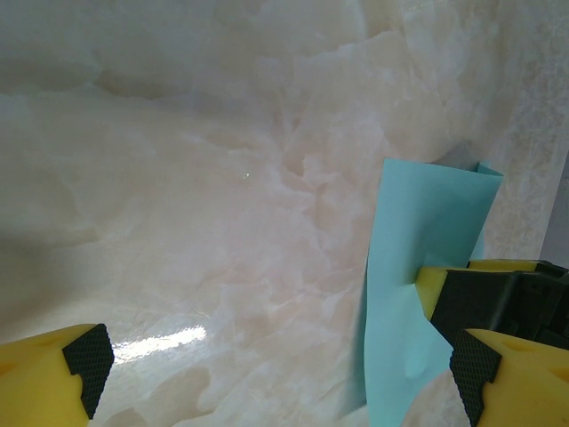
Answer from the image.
Q1. Where along the depth axis is the surface at [496, 280], counting from the camera?
[A] 762 mm [B] 385 mm [C] 195 mm [D] 1506 mm
A1. C

Q2. The surface at [200, 264] and the surface at [311, 201]: how much farther off is the second one?
[A] 20 mm [B] 33 mm
A2. B

Q3. Depth order question: does the surface at [99, 63] come after the surface at [481, 112] going away from the camera?
[A] Yes [B] No
A3. B

Q4. the surface at [294, 217] vs the paper at [418, 231], which is further away
[A] the surface at [294, 217] [B] the paper at [418, 231]
A4. B

Q5. Based on this photo, what's the distance between the paper at [418, 231] and the surface at [99, 63]?
[A] 214 mm [B] 459 mm
A5. A

